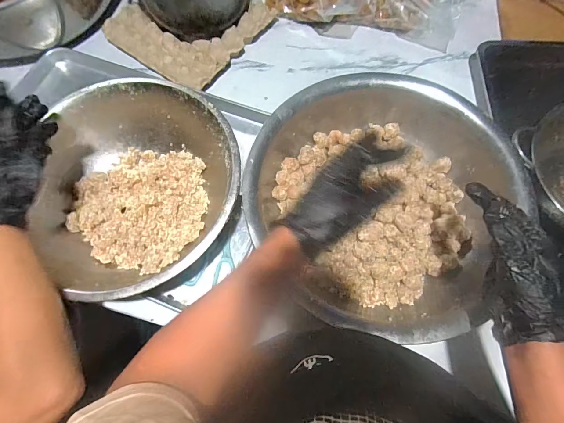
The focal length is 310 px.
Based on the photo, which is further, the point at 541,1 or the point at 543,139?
the point at 541,1

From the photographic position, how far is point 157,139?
1.950 ft

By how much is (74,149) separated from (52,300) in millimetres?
300

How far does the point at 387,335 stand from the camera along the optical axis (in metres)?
0.381

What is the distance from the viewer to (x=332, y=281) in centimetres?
49.5

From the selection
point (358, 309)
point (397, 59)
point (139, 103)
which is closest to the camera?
point (358, 309)

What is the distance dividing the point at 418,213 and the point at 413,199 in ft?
0.077

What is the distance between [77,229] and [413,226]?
551 mm

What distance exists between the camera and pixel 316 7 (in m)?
0.662

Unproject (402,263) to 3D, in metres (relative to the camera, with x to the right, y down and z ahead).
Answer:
(0.185, 0.080, 0.482)

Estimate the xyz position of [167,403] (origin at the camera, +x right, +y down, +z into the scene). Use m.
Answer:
(-0.081, 0.135, 0.221)

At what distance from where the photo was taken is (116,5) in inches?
30.90

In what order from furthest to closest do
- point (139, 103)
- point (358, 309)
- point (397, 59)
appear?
point (397, 59)
point (139, 103)
point (358, 309)

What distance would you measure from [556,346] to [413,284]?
0.196 metres

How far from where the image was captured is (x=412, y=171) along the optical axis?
56.1 cm

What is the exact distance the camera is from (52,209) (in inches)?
21.09

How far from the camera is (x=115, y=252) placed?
514 mm

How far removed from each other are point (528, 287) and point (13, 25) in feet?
2.946

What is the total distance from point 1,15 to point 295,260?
70.1 cm

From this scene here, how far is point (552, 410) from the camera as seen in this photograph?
0.902ft

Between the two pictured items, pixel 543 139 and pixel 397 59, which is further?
pixel 397 59

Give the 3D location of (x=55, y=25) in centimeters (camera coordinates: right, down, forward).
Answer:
(-47.6, -39.1, 66.1)

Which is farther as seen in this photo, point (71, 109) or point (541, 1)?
point (541, 1)
